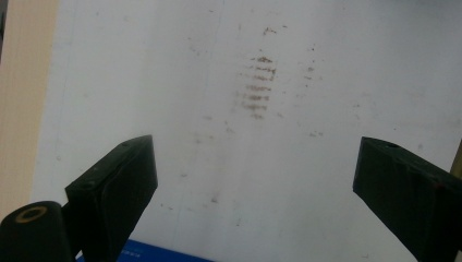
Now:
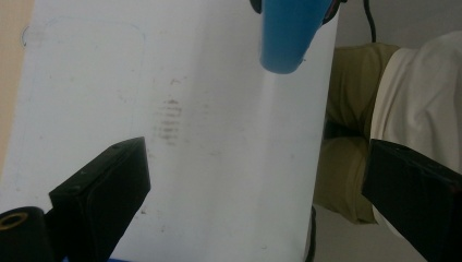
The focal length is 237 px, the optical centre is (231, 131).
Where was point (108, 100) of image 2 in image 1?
[175, 52]
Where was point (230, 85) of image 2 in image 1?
[347, 42]
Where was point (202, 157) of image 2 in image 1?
[297, 138]
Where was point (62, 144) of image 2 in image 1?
[112, 106]
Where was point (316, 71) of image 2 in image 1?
out of view
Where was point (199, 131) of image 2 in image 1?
[298, 103]
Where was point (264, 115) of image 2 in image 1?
[389, 88]
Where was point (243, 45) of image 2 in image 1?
out of view
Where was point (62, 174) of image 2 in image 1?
[112, 144]
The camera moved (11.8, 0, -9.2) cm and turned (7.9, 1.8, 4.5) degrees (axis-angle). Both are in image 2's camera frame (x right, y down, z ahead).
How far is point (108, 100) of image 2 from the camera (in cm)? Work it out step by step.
In image 1: (175, 52)
Lens distortion: small
With the camera's turn undone = (175, 52) rotated by (-7.9, -1.8, -4.5) degrees = (164, 91)
Parallax in x = 164 − 108 = 56 px
Pixels from centre = 164 − 231 = -67 px
Depth = (focal length × move right − pixels from centre × move ahead) / parallax = (237 × 11.8 − (-67) × (-9.2)) / 56 = (2796.6 − 616.4) / 56 = 2180.2 / 56 = 38.9 cm
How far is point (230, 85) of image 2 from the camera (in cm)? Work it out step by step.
In image 1: (347, 42)
Lens distortion: small
With the camera's turn undone = (347, 42) rotated by (-7.9, -1.8, -4.5) degrees = (328, 71)
Parallax in x = 328 − 230 = 98 px
Pixels from centre = 328 − 231 = 97 px
Depth = (focal length × move right − pixels from centre × move ahead) / parallax = (237 × 11.8 − 97 × (-9.2)) / 98 = (2796.6 − (-892.4)) / 98 = 3689 / 98 = 37.6 cm
